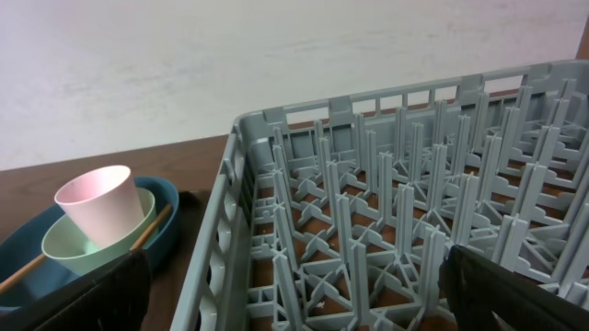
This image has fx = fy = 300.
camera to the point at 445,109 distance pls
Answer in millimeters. 401 millimetres
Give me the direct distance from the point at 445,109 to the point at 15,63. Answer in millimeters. 751 millimetres
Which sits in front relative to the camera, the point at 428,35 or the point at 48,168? the point at 428,35
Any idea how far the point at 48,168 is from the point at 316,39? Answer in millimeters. 618 millimetres
